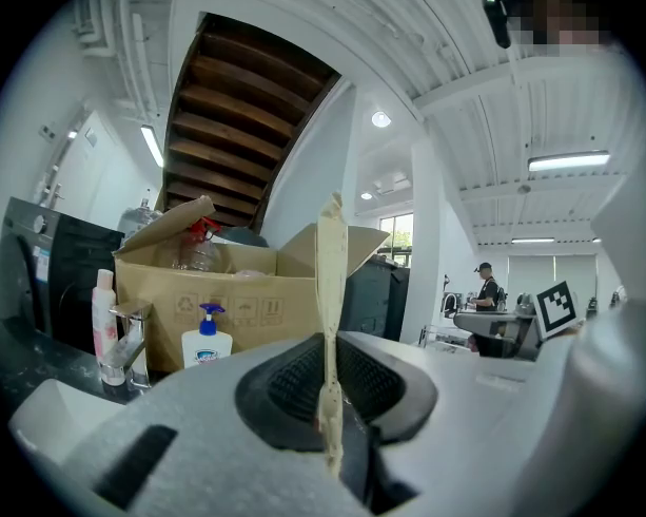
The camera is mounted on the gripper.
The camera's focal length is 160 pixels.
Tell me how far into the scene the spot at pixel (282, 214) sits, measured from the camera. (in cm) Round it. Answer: 151 centimeters
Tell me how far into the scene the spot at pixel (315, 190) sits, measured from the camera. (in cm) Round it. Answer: 102 centimeters
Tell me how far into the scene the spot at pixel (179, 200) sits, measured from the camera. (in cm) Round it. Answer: 156 centimeters
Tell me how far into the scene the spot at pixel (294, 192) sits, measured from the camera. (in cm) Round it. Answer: 138 centimeters
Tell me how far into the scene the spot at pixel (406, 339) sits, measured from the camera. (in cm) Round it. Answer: 114 centimeters
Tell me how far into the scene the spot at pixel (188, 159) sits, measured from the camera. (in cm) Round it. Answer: 125 centimeters
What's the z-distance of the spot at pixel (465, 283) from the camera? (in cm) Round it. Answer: 423 centimeters
